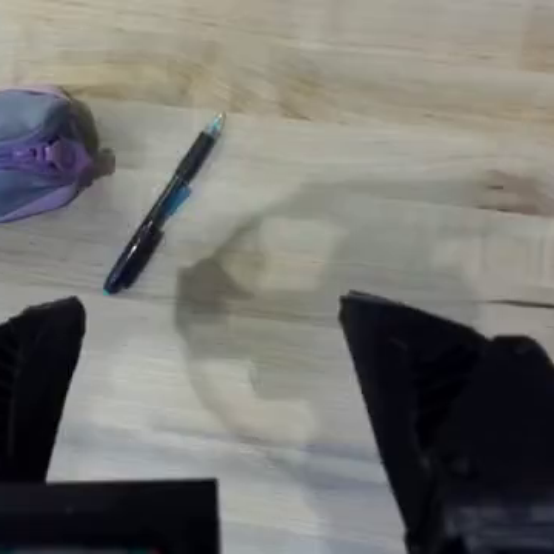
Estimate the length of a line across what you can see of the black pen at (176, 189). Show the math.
Real span: about 14.3 cm
Endpoints: (112, 293), (224, 114)
Span in pixels = sqrt((224 - 112)^2 + (293 - 114)^2) = 211 px
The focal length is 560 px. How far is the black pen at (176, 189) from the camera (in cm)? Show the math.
Depth = focal length * real span / span in pixels = 560 * 14.3 / 211 = 38.0 cm
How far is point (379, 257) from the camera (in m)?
0.38
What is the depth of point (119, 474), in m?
0.41
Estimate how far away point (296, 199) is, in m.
0.38
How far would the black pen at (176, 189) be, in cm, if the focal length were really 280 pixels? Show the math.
Depth = focal length * real span / span in pixels = 280 * 14.3 / 211 = 19.0 cm
